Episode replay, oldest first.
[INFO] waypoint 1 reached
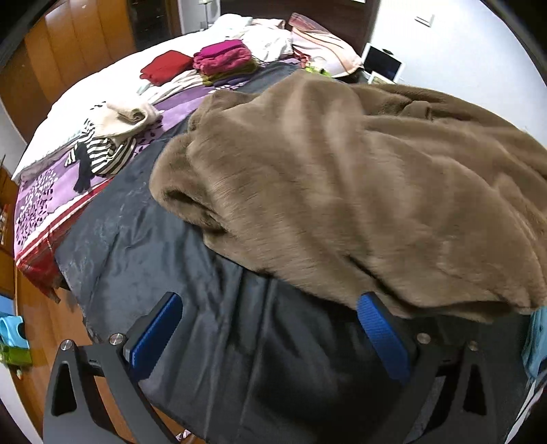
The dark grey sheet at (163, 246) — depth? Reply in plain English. 210 mm.
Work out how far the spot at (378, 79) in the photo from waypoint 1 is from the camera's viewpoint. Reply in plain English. The spot at (378, 79) in the photo from waypoint 1 sits about 604 mm away.
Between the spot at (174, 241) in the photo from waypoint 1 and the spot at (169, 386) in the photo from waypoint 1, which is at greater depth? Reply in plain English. It would be the spot at (174, 241) in the photo from waypoint 1.
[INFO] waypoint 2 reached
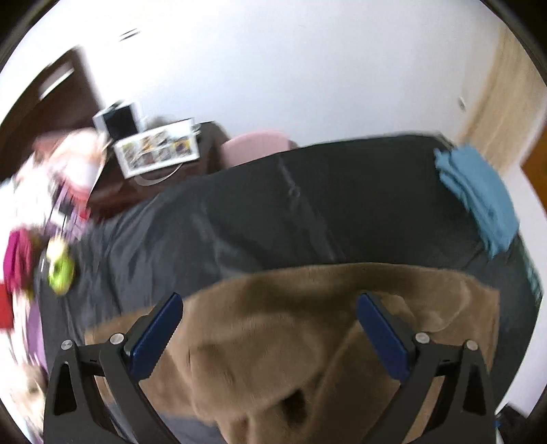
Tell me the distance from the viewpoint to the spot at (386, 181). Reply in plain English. Roughly 332 mm from the viewpoint.
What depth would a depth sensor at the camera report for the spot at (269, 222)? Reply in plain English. Roughly 293 mm from the viewpoint.
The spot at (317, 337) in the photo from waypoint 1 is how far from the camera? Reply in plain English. Somewhere near 171 mm.
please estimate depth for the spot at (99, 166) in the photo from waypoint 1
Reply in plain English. Around 547 mm.
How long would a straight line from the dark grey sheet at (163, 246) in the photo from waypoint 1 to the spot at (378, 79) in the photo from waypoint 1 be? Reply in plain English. They're about 947 mm apart.
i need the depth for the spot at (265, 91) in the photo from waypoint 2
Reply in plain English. 686 mm.
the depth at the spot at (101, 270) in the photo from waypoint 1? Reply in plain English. I'd say 190 mm.
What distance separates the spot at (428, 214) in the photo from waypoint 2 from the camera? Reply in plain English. Approximately 296 mm.
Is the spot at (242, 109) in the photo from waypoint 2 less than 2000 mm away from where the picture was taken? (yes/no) Yes.
